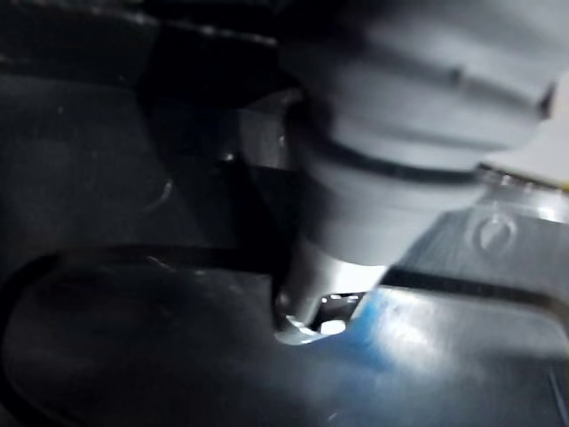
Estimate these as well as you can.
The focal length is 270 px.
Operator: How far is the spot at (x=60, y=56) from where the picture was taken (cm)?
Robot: 11 cm
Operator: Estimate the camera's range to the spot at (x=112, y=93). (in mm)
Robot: 118 mm
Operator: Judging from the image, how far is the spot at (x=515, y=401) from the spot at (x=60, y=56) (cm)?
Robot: 28 cm
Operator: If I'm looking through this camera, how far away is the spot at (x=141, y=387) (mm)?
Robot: 131 mm
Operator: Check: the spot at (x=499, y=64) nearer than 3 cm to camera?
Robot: No
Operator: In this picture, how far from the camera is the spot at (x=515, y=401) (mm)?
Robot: 145 mm
